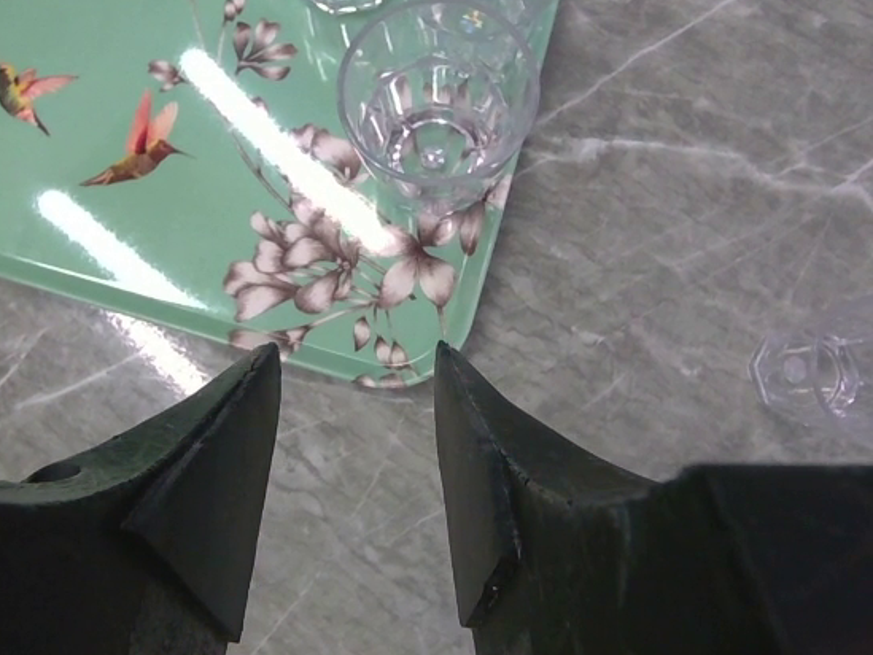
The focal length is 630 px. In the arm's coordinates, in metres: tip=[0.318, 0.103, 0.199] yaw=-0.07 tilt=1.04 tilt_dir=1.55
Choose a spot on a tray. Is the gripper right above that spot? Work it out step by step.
Tray: pixel (94, 18)
Going straight down, the gripper lands at: (400, 376)
Gap right in the image ≈ -0.186 m
Gap up in the image ≈ 0.217 m
Image right, in the arm's axes = (cos(yaw), sin(yaw)) = (cos(-0.07), sin(-0.07)) = (0.998, -0.070)
Image up, in the arm's axes = (-sin(yaw), cos(yaw)) = (0.070, 0.998)
Move = gap right · image right + gap up · image up = -0.186 · (0.998, -0.070) + 0.217 · (0.070, 0.998) = (-0.170, 0.230) m
New position = tip + move = (0.318, 0.103) + (-0.170, 0.230) = (0.148, 0.333) m
Distance to move = √((-0.170)² + 0.230²) = 0.286 m
Lined up (within 0.02 m)? 0.286 ≥ 0.02, so no
